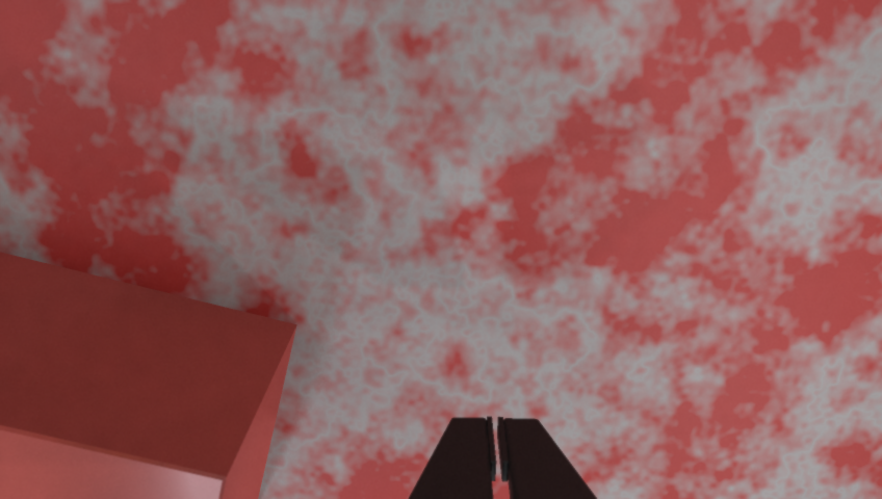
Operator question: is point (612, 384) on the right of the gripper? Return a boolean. true
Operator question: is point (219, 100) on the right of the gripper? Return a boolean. false
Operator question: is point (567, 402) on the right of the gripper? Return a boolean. true
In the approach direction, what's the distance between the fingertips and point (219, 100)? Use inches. around 1.2 inches
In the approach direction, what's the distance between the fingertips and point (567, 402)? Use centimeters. around 3.0 centimeters
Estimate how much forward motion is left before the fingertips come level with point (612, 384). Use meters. around 0.030 meters
